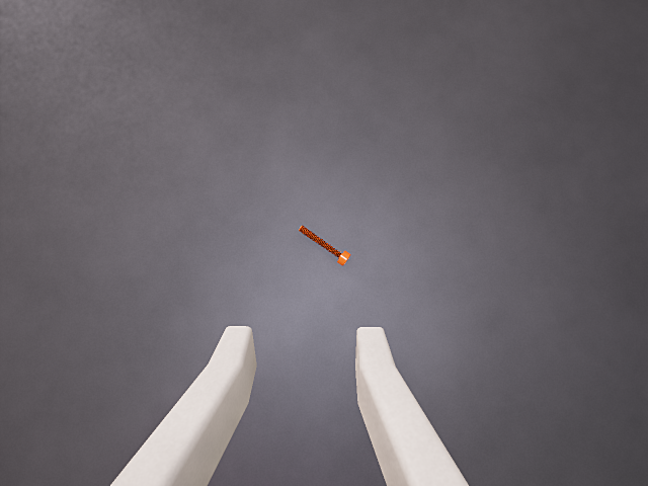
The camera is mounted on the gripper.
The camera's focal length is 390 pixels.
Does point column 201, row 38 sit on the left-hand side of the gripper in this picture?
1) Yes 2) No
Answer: 1
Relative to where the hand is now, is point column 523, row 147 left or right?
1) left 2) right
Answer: 2
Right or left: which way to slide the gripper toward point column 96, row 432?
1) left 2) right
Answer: 1
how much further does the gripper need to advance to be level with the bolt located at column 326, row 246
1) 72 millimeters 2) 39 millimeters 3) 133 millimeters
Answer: 1
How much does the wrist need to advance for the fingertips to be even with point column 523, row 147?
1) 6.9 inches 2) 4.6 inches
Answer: 2
